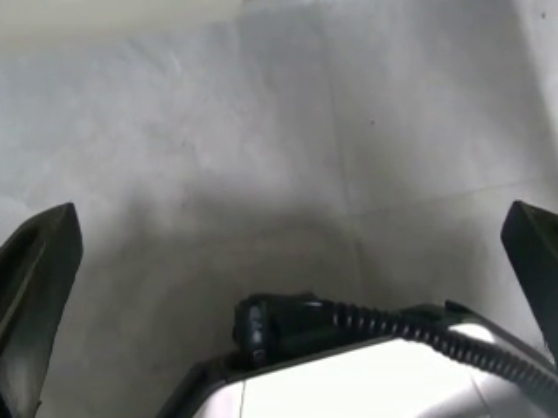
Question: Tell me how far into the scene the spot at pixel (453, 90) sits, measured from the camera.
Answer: 73.8 centimeters.

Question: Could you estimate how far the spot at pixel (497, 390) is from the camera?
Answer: 49.4 centimeters.

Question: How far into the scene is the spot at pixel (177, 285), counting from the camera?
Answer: 68.0 centimeters.

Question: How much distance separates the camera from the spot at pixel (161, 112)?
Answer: 66.4 centimeters.

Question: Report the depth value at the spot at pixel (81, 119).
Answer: 64.5 centimeters.

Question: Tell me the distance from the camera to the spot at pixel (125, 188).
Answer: 66.1 centimeters.

